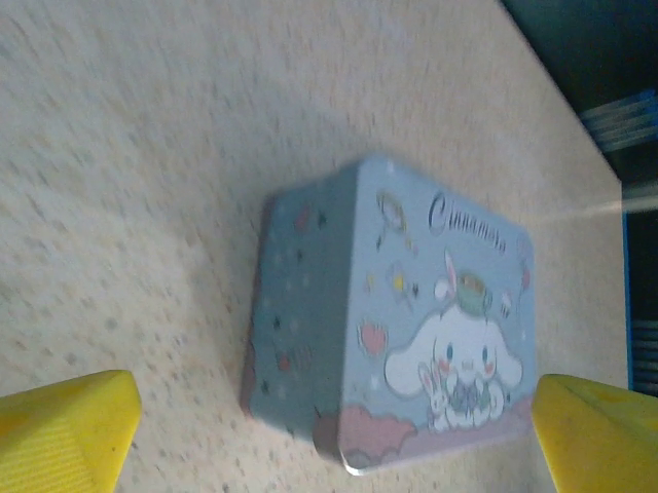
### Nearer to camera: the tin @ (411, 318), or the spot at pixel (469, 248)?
The tin @ (411, 318).

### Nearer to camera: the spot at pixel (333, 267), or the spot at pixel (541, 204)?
The spot at pixel (333, 267).

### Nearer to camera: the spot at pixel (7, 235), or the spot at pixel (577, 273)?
The spot at pixel (7, 235).

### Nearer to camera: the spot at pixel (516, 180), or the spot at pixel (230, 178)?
The spot at pixel (230, 178).

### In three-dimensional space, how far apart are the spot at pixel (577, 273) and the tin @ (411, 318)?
Estimated: 488 mm.

